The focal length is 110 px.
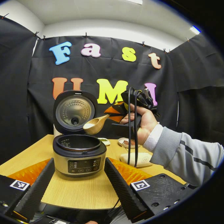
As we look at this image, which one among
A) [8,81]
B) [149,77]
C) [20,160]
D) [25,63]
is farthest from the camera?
[149,77]

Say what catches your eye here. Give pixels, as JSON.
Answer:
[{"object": "light wooden spoon", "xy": [95, 125]}]

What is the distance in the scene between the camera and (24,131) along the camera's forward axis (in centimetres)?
74.9

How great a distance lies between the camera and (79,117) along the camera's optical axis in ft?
1.658

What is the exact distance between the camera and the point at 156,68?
1190mm

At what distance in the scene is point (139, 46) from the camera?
1.147m

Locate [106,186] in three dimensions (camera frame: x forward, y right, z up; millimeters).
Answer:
(303, 3, -315)

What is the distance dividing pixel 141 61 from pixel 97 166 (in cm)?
131.7

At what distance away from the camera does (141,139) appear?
8.92 inches

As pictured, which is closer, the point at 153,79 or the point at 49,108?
the point at 49,108

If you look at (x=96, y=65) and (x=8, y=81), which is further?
(x=96, y=65)

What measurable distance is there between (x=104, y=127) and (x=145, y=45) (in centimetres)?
140.6

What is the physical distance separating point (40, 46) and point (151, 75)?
4.651ft

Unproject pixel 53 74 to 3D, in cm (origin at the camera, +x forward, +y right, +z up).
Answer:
(89.1, -57.3, 44.6)

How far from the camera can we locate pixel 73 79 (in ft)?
3.160

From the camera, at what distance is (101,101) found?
1.063 meters

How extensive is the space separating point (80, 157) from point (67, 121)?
0.801 ft

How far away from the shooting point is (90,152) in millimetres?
344
